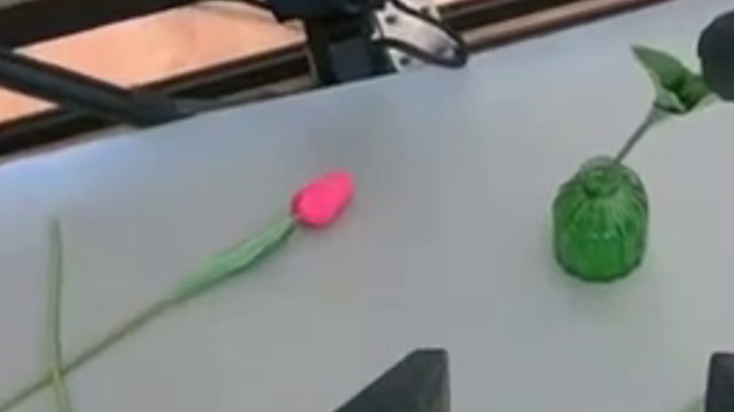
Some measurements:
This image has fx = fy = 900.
Give me the depth of the point at <335, 207>. Answer: around 65.5cm
Estimate how far from the lens the point at <721, 279> is. Answer: around 57.7cm
How far is the point at <521, 257> from where the picture was taken? Answer: around 61.9cm
